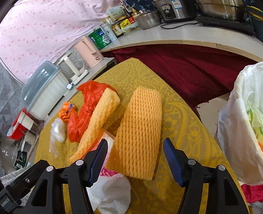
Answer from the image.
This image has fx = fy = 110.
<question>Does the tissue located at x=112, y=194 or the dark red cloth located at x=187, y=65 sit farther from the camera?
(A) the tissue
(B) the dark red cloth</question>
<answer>(B) the dark red cloth</answer>
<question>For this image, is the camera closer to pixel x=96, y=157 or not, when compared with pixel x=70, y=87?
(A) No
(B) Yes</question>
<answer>(B) Yes</answer>
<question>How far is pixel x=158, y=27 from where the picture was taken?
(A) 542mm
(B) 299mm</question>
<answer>(A) 542mm</answer>
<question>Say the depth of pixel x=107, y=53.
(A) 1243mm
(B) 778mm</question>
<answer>(B) 778mm</answer>
